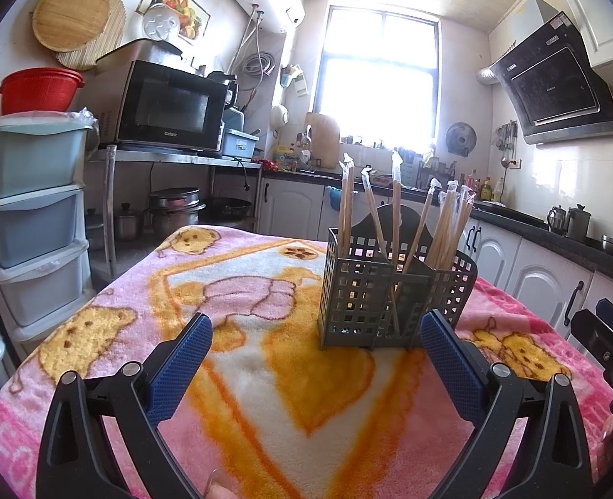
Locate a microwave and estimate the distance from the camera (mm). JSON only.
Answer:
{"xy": [168, 106], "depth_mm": 628}

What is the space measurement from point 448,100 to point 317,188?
1.513m

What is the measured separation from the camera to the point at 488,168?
1.762m

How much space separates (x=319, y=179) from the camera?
1.580 metres

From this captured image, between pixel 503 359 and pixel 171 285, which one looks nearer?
pixel 503 359

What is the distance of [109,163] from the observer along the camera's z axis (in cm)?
50.0

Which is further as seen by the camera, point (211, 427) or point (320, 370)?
point (320, 370)

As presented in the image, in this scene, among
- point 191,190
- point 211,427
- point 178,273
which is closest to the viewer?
point 211,427

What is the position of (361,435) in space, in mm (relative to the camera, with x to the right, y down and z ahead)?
(42, 148, 161)

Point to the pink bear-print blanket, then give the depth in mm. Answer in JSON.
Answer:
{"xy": [272, 397], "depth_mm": 193}

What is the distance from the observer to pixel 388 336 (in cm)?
27.8

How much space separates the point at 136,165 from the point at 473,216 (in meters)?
1.686

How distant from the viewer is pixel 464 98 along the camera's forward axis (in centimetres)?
168.7

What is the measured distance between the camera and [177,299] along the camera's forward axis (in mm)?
319

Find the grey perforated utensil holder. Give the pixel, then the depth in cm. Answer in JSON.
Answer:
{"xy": [379, 298], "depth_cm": 25.9}

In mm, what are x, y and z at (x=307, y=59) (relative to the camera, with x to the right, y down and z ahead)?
(-1, -1726, 1872)

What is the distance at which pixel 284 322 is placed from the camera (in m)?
0.312

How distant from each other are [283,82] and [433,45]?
62.63 inches

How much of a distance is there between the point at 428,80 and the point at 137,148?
240.2cm

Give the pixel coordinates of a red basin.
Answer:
[38,89]

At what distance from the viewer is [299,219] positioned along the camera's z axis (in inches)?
65.82
